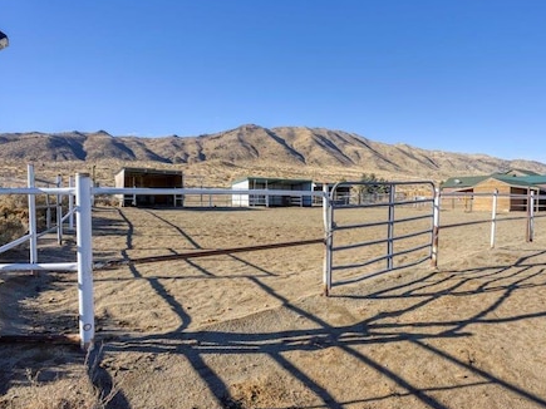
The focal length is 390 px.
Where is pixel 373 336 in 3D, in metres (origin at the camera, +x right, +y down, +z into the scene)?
(1.01, 1.32, 3.83)

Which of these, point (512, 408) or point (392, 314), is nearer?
point (512, 408)

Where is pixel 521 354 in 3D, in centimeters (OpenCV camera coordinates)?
(227, 137, 335)

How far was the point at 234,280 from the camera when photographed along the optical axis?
20.7ft

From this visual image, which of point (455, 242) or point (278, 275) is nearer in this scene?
point (278, 275)

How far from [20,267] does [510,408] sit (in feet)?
12.5

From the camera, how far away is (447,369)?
3143 mm

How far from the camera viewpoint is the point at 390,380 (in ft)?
9.86

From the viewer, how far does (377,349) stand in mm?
3548

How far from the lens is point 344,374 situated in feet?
10.2

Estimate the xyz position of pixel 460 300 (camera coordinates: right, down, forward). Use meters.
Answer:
(2.43, 1.25, 4.85)

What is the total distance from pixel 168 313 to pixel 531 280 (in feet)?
17.7

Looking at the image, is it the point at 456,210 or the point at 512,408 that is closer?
the point at 512,408

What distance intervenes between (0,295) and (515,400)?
5.90m

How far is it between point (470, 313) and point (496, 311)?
0.35 metres

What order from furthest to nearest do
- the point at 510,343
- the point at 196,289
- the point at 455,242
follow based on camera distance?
the point at 455,242 → the point at 196,289 → the point at 510,343

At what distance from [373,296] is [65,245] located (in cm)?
740

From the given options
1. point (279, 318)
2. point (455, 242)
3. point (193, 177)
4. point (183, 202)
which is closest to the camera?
point (279, 318)

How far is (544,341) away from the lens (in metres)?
3.60

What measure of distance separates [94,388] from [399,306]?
331 centimetres

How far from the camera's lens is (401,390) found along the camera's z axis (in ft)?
9.40

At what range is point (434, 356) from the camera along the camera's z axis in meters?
3.36

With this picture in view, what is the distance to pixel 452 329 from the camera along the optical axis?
3945 mm
